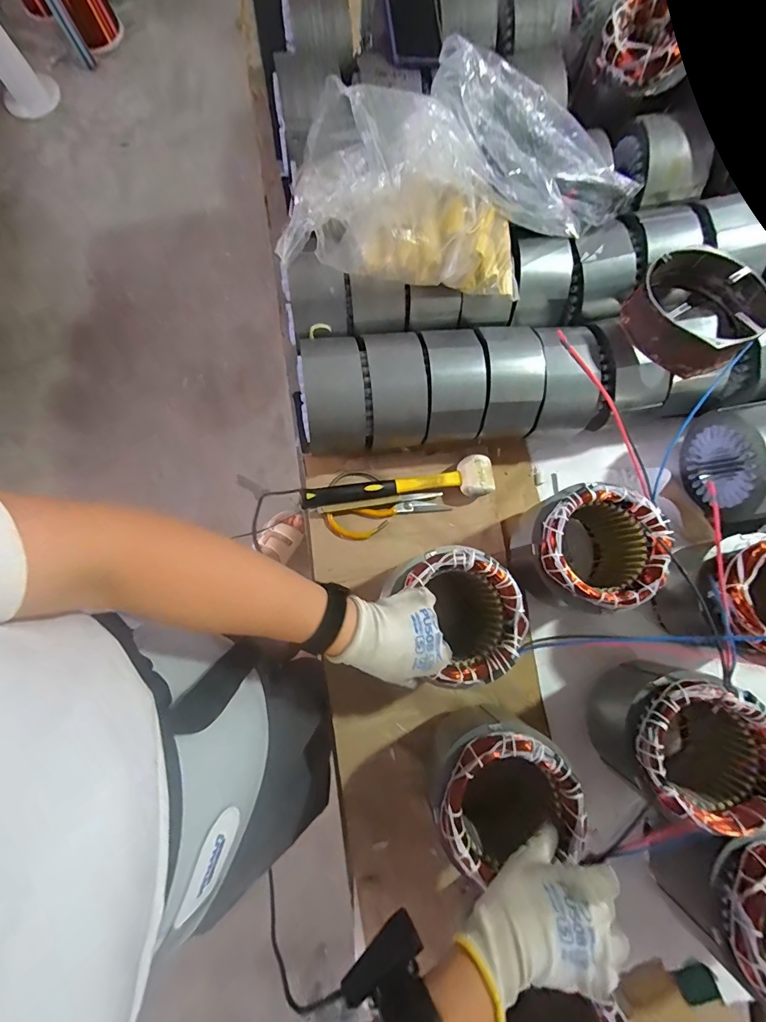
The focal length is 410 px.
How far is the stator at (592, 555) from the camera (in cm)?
52.8
